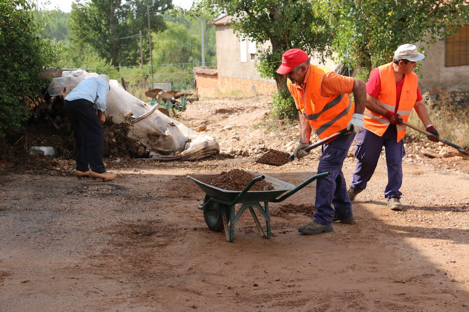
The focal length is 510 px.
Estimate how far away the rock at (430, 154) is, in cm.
914.8
